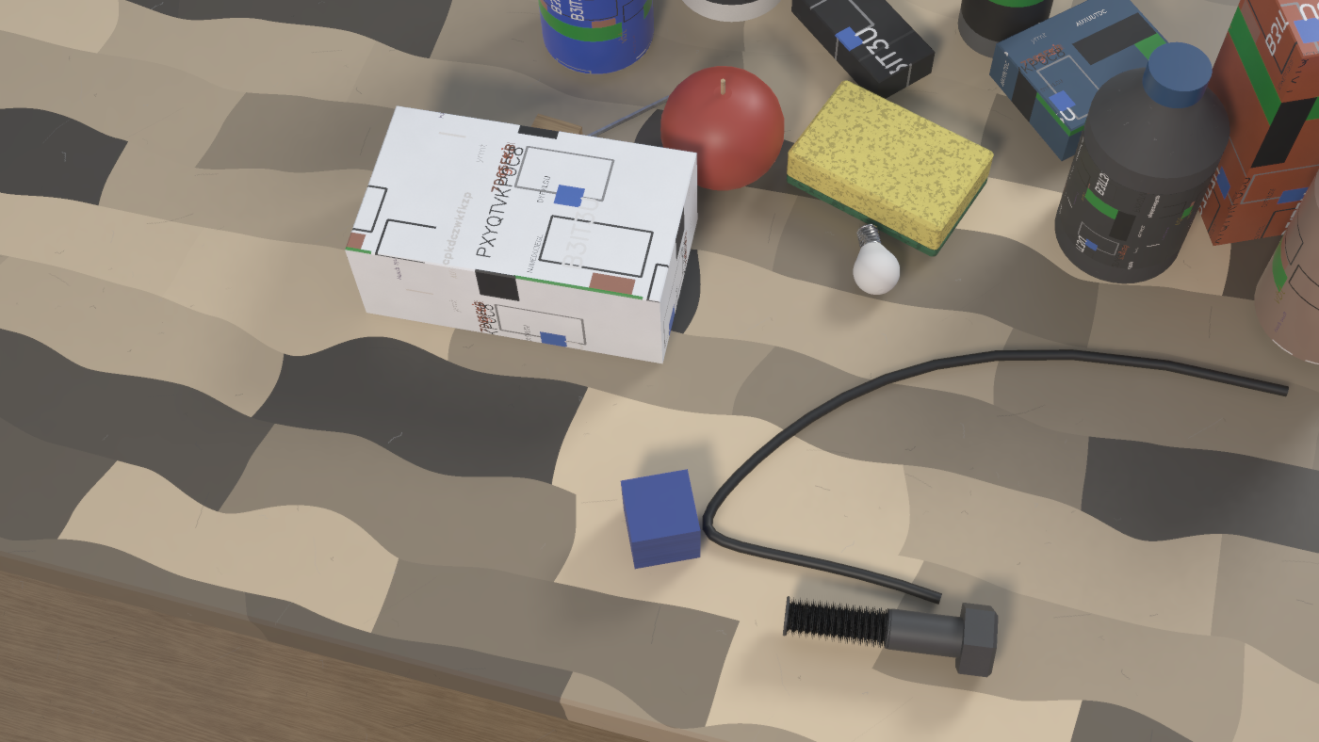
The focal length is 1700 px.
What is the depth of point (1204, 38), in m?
0.997
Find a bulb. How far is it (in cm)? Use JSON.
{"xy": [874, 263], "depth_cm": 89.8}
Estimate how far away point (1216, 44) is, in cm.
99.4
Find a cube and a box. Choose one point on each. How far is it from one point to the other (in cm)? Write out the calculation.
Cube: at (661, 519), depth ≈ 82.0 cm
Box: at (526, 233), depth ≈ 86.5 cm
Offset in the image plane ≈ 15.8 cm
Depth offset = 86.5 − 82.0 = 4.5 cm
Straight-line distance = √(offset in the image plane² + depth offset²) = √(15.8² + 4.5²) = 16.4 cm
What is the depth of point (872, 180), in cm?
91.9
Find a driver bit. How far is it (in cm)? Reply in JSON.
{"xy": [628, 117], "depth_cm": 97.6}
